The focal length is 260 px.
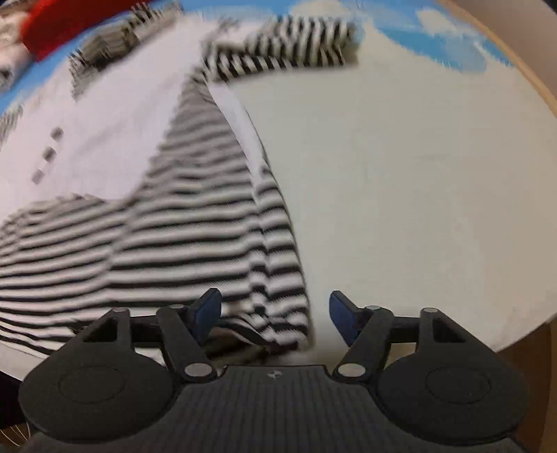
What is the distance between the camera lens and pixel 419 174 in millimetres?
254

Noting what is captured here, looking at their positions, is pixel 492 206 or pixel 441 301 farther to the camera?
pixel 492 206

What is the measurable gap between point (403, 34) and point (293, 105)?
393 millimetres

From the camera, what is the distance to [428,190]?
0.246m

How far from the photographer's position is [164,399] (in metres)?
0.044

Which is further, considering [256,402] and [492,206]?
[492,206]

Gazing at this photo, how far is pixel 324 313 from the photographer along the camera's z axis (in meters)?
0.196

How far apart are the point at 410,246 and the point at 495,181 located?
0.190 meters

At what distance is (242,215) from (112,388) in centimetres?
19.0

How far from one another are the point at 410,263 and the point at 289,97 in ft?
0.787

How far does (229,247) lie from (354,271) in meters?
0.107

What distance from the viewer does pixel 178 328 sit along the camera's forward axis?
0.078m

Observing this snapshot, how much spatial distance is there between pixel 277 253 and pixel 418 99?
31.4 centimetres

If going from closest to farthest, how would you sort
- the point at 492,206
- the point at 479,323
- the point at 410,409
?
1. the point at 410,409
2. the point at 479,323
3. the point at 492,206

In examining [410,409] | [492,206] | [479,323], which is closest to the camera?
[410,409]

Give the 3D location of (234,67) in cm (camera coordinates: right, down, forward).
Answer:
(-5.8, -23.0, 30.1)

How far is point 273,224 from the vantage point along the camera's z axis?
0.726ft

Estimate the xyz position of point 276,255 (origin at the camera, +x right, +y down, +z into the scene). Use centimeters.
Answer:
(0.0, 1.7, 21.1)

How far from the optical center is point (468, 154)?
10.54 inches

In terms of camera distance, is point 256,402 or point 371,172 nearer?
point 256,402

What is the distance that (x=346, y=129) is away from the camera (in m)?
0.276

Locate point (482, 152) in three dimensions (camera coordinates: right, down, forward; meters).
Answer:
(0.293, -0.117, 0.270)

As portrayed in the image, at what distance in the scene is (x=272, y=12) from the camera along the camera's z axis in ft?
1.387
